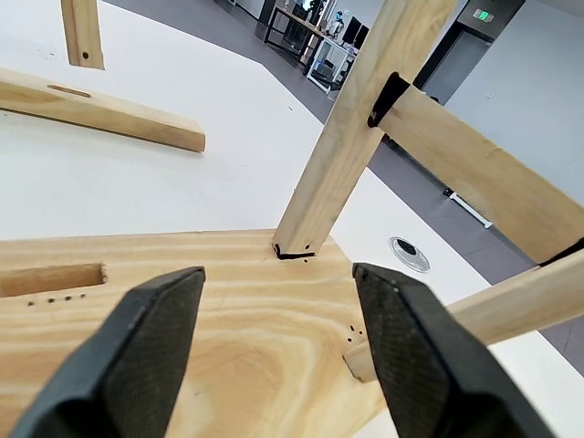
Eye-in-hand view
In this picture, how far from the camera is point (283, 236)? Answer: 20 centimeters
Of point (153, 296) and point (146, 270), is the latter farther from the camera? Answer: yes
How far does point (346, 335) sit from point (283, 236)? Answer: 8 centimeters
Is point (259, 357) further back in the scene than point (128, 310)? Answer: yes
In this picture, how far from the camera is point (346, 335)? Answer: 18 centimeters
